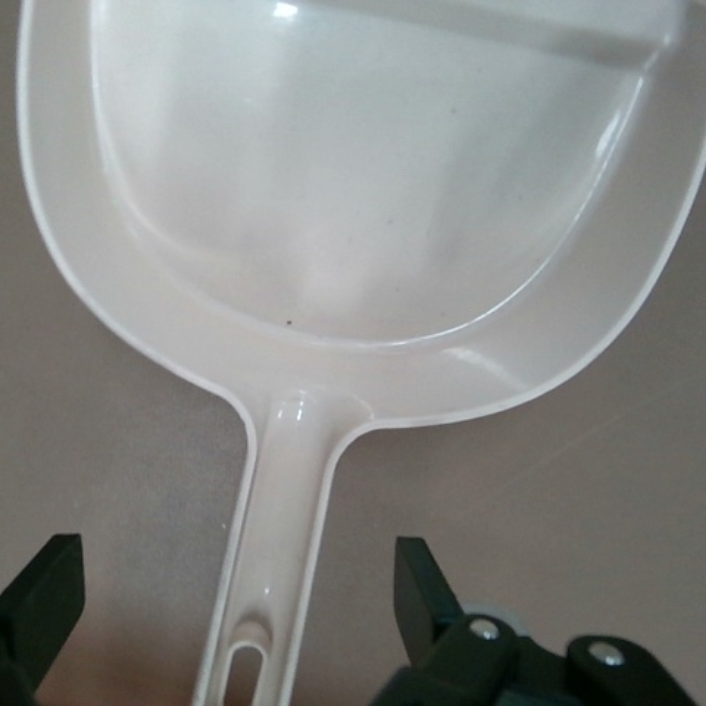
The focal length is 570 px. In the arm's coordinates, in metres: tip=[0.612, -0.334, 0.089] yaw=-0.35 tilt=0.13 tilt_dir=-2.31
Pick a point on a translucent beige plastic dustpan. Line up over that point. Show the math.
Translucent beige plastic dustpan: at (362, 214)
Going straight down, the gripper lands at: (252, 496)
Gap right in the image ≈ 0.044 m
Gap up in the image ≈ 0.104 m
Image right, in the arm's axes = (cos(yaw), sin(yaw)) = (cos(-0.35), sin(-0.35)) = (0.939, -0.343)
Image up, in the arm's axes = (-sin(yaw), cos(yaw)) = (0.343, 0.939)
Move = gap right · image right + gap up · image up = 0.044 · (0.939, -0.343) + 0.104 · (0.343, 0.939) = (0.077, 0.083) m
Target = tip + move = (0.612, -0.334) + (0.077, 0.083) = (0.689, -0.251) m
Length of the move = √(0.077² + 0.083²) = 0.113 m
Lined up before the move (within 0.02 m)? 0.113 ≥ 0.02, so no
